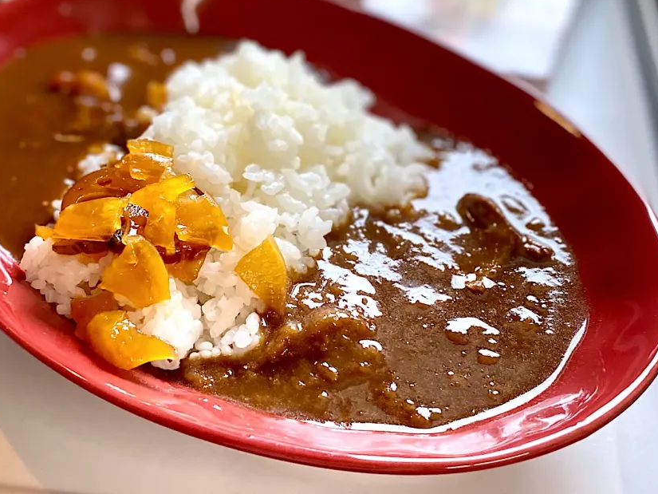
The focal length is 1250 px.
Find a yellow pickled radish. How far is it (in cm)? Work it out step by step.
Pixel: (124, 341)
Edge pixels: (86, 326), (171, 359)
Size in pixels = sqrt((171 - 86)^2 + (359 - 326)^2) = 91 px
Physical size ≈ 2.6 cm
Distance from the camera = focal length * physical size / size in pixels = 1250 * 2.6 / 91 = 35.7 cm
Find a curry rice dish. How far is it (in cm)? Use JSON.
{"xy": [269, 231], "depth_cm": 38.6}
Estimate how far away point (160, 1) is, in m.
0.486
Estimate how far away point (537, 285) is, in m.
0.396
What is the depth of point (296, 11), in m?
0.487
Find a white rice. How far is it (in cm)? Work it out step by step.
Pixel: (254, 182)
Edge pixels: (62, 313), (365, 89)
Size in pixels = sqrt((365 - 62)^2 + (313 - 89)^2) = 377 px
Physical size ≈ 12.4 cm
Distance from the camera = focal length * physical size / size in pixels = 1250 * 12.4 / 377 = 41.1 cm
